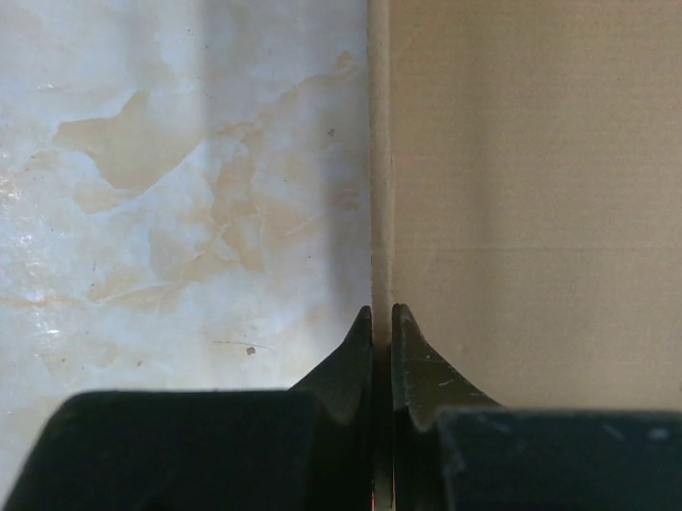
1. What distance is there between the surface at [517, 126] and the surface at [146, 40]? (in cm) Round it. Number only.
13
2. Which is closer: the surface at [185, 484], the surface at [517, 126]?
surface at [185, 484]
3. Say whether the surface at [146, 40] sits closer to the lens than the surface at [359, 196] does. True or false?
True
